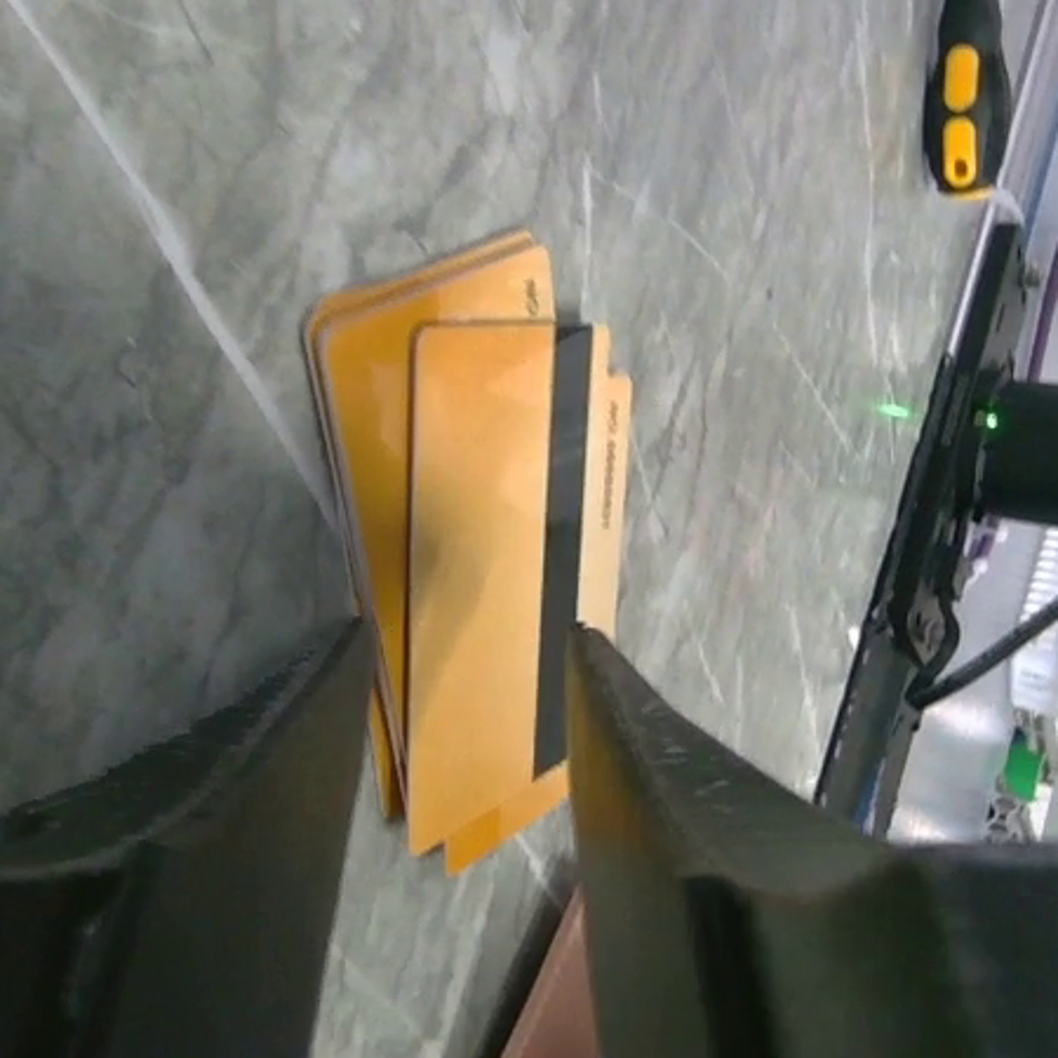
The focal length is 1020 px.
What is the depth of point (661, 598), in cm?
24.1
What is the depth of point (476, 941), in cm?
19.9
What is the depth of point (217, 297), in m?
0.123
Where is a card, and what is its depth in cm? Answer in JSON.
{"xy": [506, 377], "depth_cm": 16.5}
